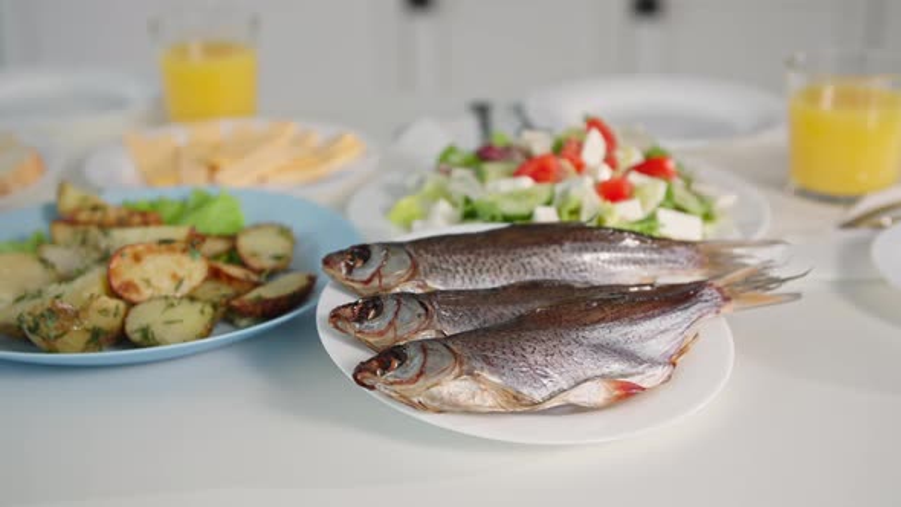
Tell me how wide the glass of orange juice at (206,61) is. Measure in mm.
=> 81 mm
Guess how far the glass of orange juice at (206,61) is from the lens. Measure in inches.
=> 46.9 in
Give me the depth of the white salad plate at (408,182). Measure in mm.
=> 947 mm
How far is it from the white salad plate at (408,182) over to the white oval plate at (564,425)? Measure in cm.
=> 30.8 cm
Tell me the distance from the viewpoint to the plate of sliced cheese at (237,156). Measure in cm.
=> 102.8 cm
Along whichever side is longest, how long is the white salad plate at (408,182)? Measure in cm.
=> 27.0 cm
